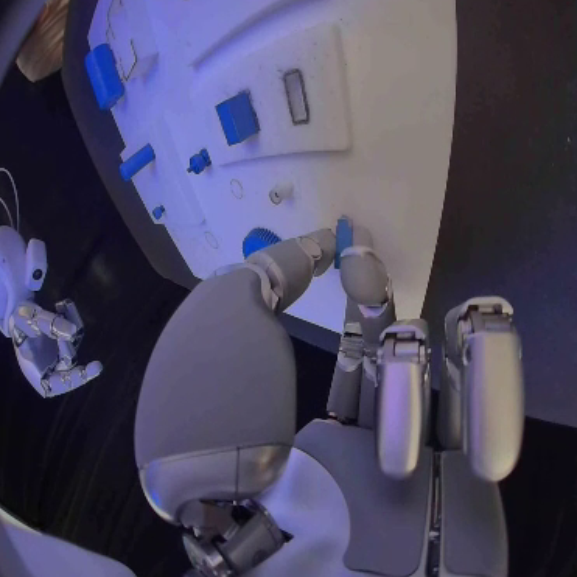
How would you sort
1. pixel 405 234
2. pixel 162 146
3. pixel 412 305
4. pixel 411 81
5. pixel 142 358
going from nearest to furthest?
pixel 411 81 → pixel 405 234 → pixel 412 305 → pixel 162 146 → pixel 142 358

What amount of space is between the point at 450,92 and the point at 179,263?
484 millimetres

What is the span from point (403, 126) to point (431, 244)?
2.41 inches

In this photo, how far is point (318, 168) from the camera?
0.123 m

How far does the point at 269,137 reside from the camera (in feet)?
0.389

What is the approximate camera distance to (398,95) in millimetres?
73

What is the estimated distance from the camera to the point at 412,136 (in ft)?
0.266

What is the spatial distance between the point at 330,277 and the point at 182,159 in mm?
178

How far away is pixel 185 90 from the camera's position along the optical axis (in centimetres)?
13.4

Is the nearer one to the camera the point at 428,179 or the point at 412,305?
the point at 428,179

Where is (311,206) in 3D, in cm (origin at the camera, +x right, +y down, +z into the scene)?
(1.6, -4.7, 14.4)

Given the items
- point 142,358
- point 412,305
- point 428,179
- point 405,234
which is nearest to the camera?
point 428,179

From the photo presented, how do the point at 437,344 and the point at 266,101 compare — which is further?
the point at 437,344

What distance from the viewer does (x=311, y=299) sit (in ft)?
0.712

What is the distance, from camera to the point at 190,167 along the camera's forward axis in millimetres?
163

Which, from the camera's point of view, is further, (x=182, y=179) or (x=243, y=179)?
(x=182, y=179)

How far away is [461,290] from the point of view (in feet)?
0.376

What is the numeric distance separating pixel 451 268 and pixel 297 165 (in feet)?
0.383

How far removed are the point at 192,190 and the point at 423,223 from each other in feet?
0.731

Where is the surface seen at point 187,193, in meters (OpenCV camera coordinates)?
(-0.113, -0.083, 0.212)

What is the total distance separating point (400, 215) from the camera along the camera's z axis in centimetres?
11.1

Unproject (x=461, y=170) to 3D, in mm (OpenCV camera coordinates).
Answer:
(86, -51, 77)

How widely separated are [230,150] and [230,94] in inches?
1.40
